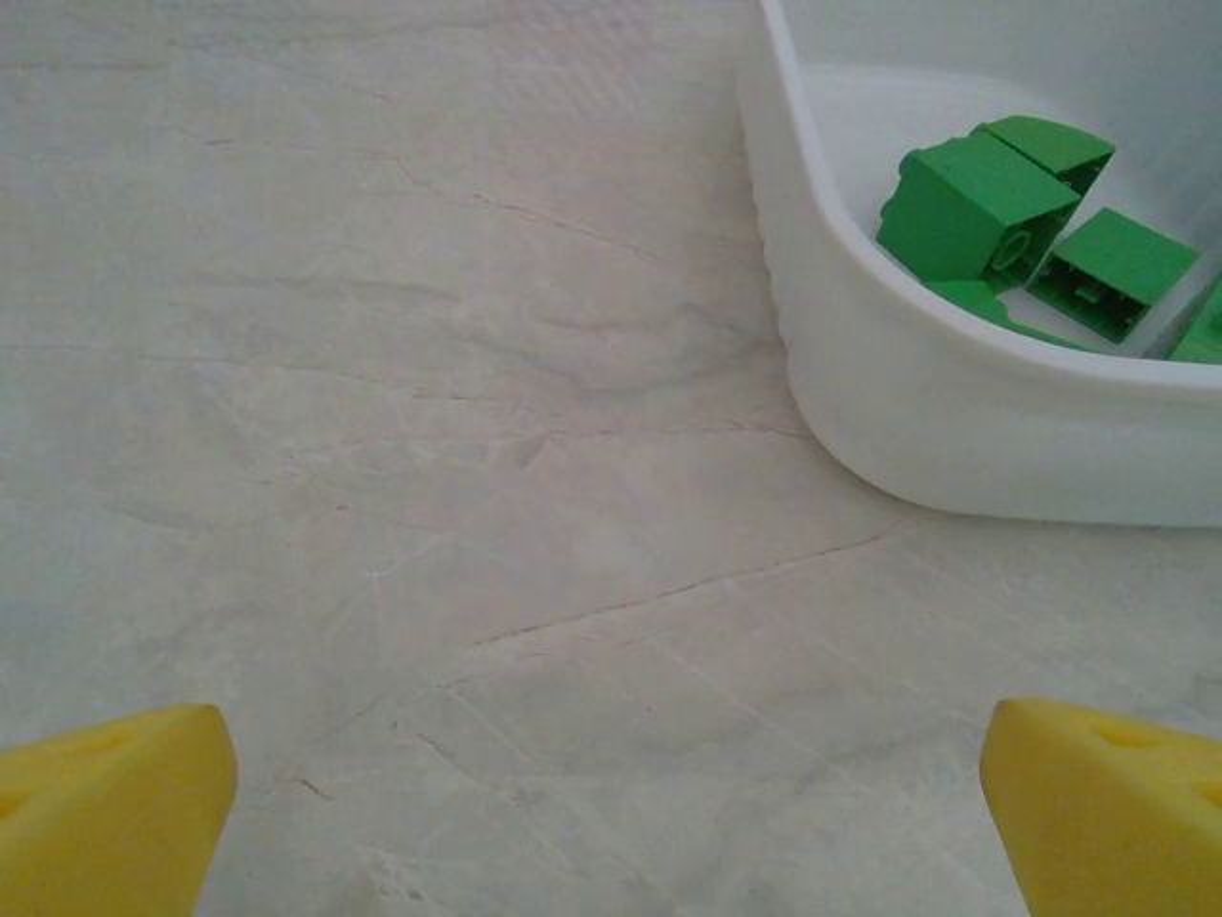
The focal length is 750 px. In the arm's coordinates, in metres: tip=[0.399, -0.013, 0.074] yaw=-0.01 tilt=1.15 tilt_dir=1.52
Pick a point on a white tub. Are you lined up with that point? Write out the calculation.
White tub: pixel (965, 415)
Going straight down, the gripper lands at: (580, 850)
Offset right in the image ~ 0.070 m
Offset up in the image ~ 0.066 m
Image right, in the arm's axes = (cos(yaw), sin(yaw)) = (cos(-0.01), sin(-0.01)) = (1.000, -0.010)
Image up, in the arm's axes = (-sin(yaw), cos(yaw)) = (0.010, 1.000)
Move = offset right * image right + offset up * image up = 0.070 * (1.000, -0.010) + 0.066 * (0.010, 1.000) = (0.071, 0.065) m
Target = tip + move = (0.399, -0.013) + (0.071, 0.065) = (0.470, 0.052) m
Length of the move = sqrt(0.071**2 + 0.065**2) = 0.096 m
Lined up (within 0.02 m)? 0.096 >= 0.02, so no
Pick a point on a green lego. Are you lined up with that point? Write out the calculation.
Green lego: pixel (1114, 266)
Going straight down, the gripper lands at: (580, 850)
Offset right in the image ~ 0.155 m
Offset up in the image ~ 0.152 m
Image right, in the arm's axes = (cos(yaw), sin(yaw)) = (cos(-0.01), sin(-0.01)) = (1.000, -0.010)
Image up, in the arm's axes = (-sin(yaw), cos(yaw)) = (0.010, 1.000)
Move = offset right * image right + offset up * image up = 0.155 * (1.000, -0.010) + 0.152 * (0.010, 1.000) = (0.157, 0.150) m
Target = tip + move = (0.399, -0.013) + (0.157, 0.150) = (0.556, 0.137) m
Length of the move = sqrt(0.157**2 + 0.150**2) = 0.217 m
Lined up (within 0.02 m)? 0.217 >= 0.02, so no
